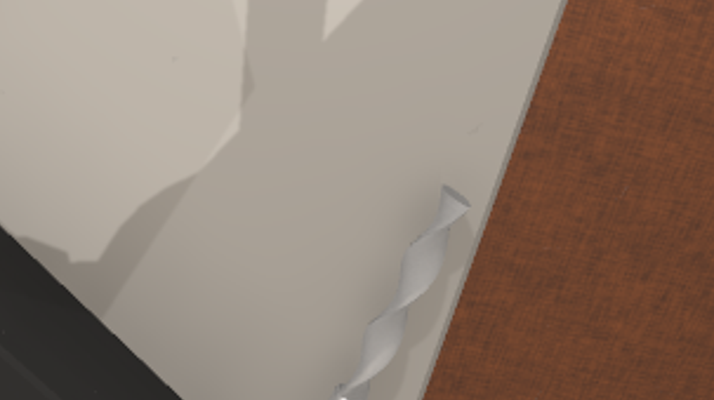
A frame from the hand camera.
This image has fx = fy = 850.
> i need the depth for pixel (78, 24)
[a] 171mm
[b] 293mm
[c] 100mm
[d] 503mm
a
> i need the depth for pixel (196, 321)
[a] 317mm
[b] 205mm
b
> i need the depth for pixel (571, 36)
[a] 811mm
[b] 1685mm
a
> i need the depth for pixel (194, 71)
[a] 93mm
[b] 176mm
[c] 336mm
b
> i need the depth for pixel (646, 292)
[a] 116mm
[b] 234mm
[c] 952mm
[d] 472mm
c
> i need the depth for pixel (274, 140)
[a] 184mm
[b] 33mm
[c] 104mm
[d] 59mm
a
